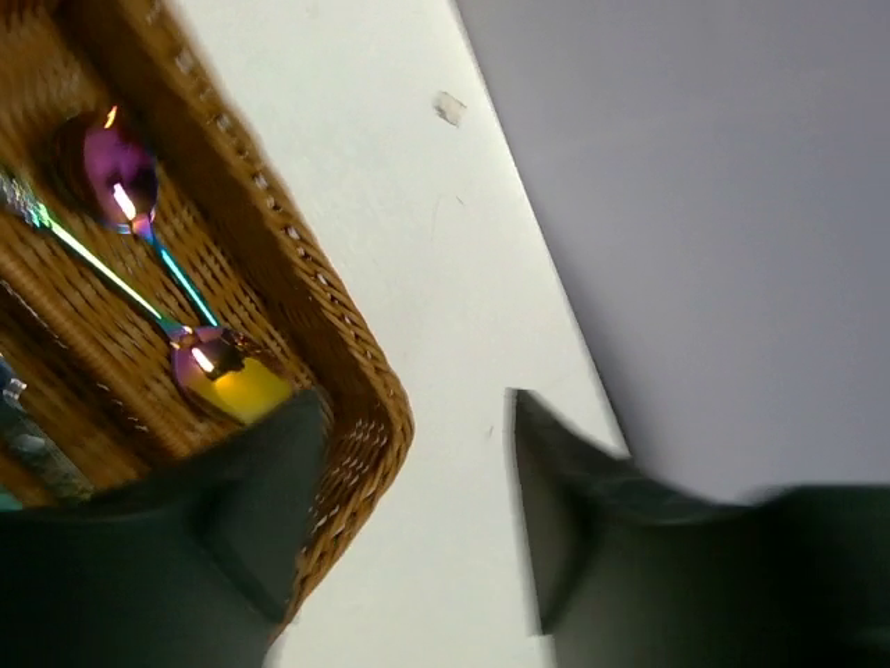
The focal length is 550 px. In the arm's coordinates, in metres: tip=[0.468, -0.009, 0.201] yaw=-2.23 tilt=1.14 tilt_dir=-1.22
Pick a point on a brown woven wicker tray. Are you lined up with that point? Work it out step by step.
Brown woven wicker tray: pixel (93, 365)
Where the gripper would land if lowered vertically: (155, 371)
Offset right in the picture ≈ -0.041 m
Offset up in the picture ≈ 0.006 m
Picture right, in the arm's axes = (cos(yaw), sin(yaw)) = (cos(-2.23), sin(-2.23)) = (-0.612, -0.790)
Picture up, in the arm's axes = (-sin(yaw), cos(yaw)) = (0.790, -0.612)
Move = offset right × picture right + offset up × picture up = -0.041 × (-0.612, -0.790) + 0.006 × (0.790, -0.612) = (0.030, 0.029) m
Goal = tip + move = (0.468, -0.009) + (0.030, 0.029) = (0.498, 0.020) m
Distance to move = √(0.030² + 0.029²) = 0.042 m
Lined up (within 0.02 m)? 0.042 ≥ 0.02, so no
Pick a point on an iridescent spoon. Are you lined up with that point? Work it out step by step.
Iridescent spoon: pixel (106, 167)
Where the gripper would land if lowered vertically: (155, 371)
Offset right in the picture ≈ -0.030 m
Offset up in the picture ≈ 0.087 m
Picture right, in the arm's axes = (cos(yaw), sin(yaw)) = (cos(-2.23), sin(-2.23)) = (-0.612, -0.790)
Picture up, in the arm's axes = (-sin(yaw), cos(yaw)) = (0.790, -0.612)
Move = offset right × picture right + offset up × picture up = -0.030 × (-0.612, -0.790) + 0.087 × (0.790, -0.612) = (0.087, -0.030) m
Goal = tip + move = (0.468, -0.009) + (0.087, -0.030) = (0.555, -0.039) m
Distance to move = √(0.087² + (-0.030)²) = 0.092 m
Lined up (within 0.02 m)? 0.092 ≥ 0.02, so no
